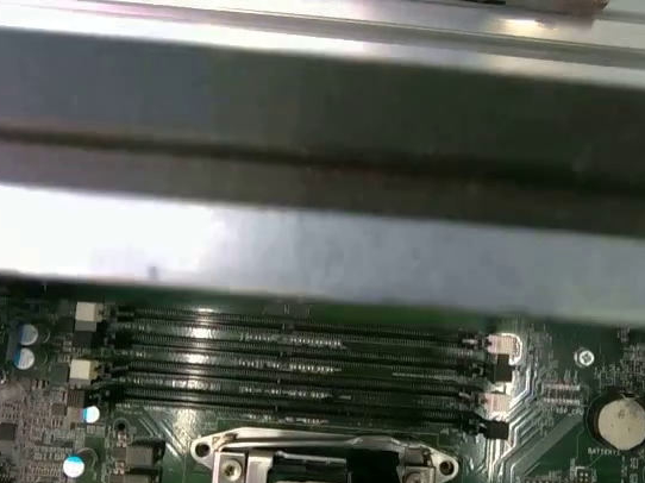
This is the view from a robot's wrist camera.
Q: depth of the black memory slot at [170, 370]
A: 18.0 centimetres
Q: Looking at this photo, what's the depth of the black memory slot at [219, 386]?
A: 18.0 centimetres
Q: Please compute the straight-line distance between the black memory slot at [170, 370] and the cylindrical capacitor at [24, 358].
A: 5.2 centimetres
